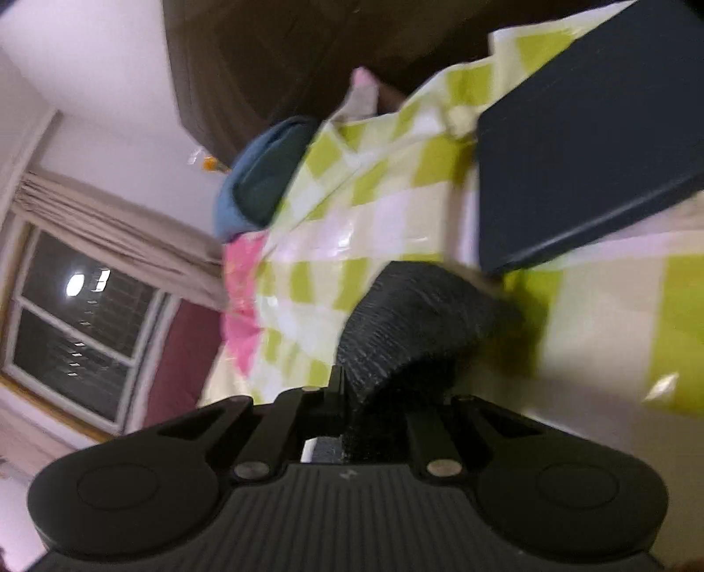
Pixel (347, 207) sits 35 centimeters from the camera.
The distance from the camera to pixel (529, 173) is 16 centimeters.
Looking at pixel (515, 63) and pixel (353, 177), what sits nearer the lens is pixel (515, 63).
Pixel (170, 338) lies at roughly 196 centimeters from the camera.
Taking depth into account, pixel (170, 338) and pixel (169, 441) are 223 centimeters apart.
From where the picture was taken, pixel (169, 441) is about 6 centimeters away.
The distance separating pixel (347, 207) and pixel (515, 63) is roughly 23 centimeters.
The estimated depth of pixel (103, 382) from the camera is 209 centimeters.
